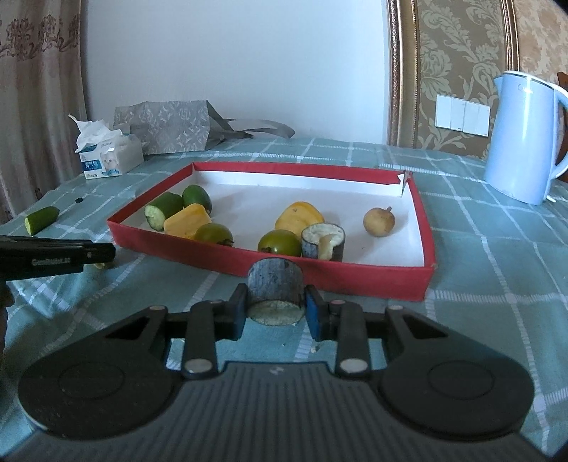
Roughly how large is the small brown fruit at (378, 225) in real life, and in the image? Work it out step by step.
Real size ≈ 2.9 cm
Edges: (378, 207), (379, 237)
Size in the image = sqrt((379 - 378)^2 + (237 - 207)^2) = 30 px
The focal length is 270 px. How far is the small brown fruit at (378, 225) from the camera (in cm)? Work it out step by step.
Distance = focal length * real size / size in the image = 270 * 2.9 / 30 = 26.1 cm
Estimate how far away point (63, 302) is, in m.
0.183
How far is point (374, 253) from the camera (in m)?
0.232
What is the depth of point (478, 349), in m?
0.051
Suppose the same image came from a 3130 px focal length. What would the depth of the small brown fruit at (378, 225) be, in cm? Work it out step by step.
Distance = focal length * real size / size in the image = 3130 * 2.9 / 30 = 302.6 cm
